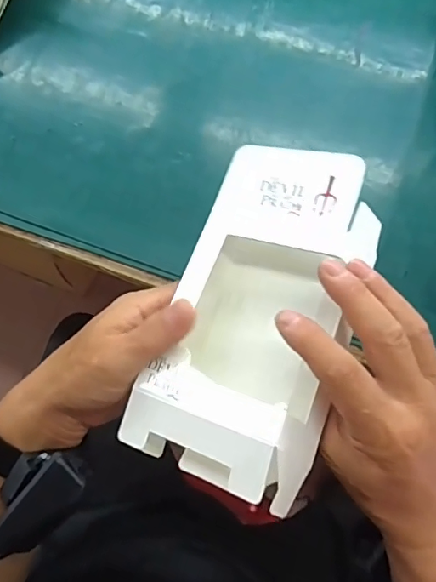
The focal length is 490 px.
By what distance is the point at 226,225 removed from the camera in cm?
33.6

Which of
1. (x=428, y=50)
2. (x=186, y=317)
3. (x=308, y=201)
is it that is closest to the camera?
(x=186, y=317)

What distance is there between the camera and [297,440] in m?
0.283

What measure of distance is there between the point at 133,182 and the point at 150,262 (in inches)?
3.12

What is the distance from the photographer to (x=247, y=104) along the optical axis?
470mm

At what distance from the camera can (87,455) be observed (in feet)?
1.716

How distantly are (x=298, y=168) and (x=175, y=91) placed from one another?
0.204 m

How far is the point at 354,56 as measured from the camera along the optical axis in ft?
1.599

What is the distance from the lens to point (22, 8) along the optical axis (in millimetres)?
503

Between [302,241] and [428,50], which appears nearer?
[302,241]

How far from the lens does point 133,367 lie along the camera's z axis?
1.001 ft

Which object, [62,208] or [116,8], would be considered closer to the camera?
[62,208]

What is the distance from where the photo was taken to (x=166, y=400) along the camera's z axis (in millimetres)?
296

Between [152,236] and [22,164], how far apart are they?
14.5 cm

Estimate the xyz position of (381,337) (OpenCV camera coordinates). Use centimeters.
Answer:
(8.7, 2.4, 26.7)

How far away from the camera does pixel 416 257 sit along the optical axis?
433 mm

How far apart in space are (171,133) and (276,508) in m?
0.333

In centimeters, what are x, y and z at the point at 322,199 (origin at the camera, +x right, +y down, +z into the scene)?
(6.9, -6.1, 32.3)

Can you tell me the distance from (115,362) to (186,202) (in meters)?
0.194

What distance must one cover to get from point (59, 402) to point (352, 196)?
23.0 cm

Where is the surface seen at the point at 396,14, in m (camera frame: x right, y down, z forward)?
(0.191, -0.295, 0.505)

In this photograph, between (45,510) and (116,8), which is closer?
(45,510)

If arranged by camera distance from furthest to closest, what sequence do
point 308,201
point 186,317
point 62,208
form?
1. point 62,208
2. point 308,201
3. point 186,317
